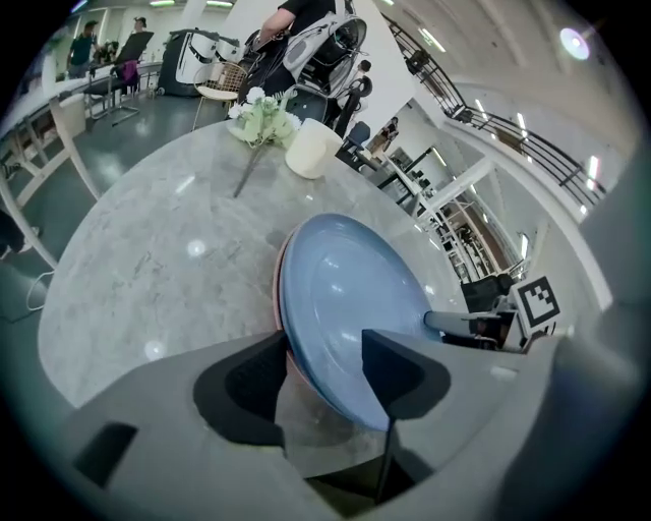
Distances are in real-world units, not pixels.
Measure how far the point at (404,240) and the point at (331,174) are from each other.
=> 28.7 centimetres
Tell me how far into the scene the point at (400,289) sits, measured from the camera.
=> 21.5 centimetres
What's the depth to the point at (299,125)?
=> 29.7 centimetres
Tell me the distance from the viewpoint to the point at (331,174).
=> 36.3 centimetres
Along the optical axis, what's the offset from the point at (203,212) to the point at (404,240)?
=> 29.5 centimetres
